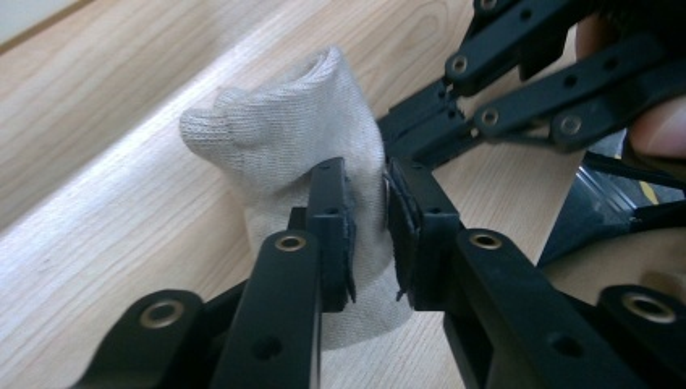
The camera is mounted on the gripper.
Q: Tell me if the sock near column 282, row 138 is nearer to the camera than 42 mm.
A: No.
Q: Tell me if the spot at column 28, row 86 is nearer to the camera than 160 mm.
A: Yes.
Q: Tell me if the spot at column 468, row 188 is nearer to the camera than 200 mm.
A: Yes.
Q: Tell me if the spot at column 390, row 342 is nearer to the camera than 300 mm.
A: Yes.
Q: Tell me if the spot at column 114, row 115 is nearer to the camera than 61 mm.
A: No.
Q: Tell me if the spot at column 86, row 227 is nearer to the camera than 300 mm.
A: Yes.
